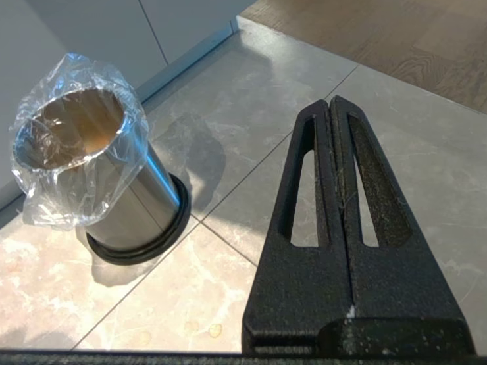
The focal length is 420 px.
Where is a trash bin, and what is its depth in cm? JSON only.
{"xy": [97, 181], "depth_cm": 67.1}
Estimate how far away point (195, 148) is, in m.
1.029
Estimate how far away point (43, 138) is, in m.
0.746
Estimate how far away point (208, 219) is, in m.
0.897
